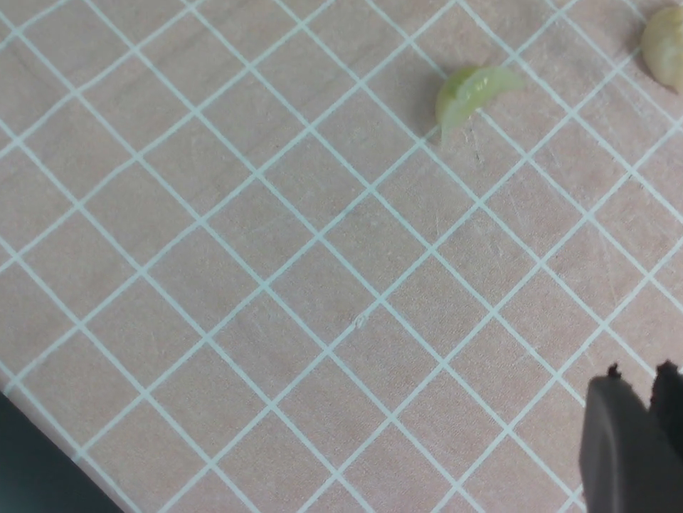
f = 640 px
Query: What depth does the camera see point (8, 235) at? Report lengths in inches.
Result: ~13.7 in.
Query: Compute the depth of point (465, 421) in camera coordinates. Report lengths in inches.
Result: ~13.3 in.
Query: How much distance separates the camera from point (293, 460)? Report lengths in inches.
Result: ~13.0 in.
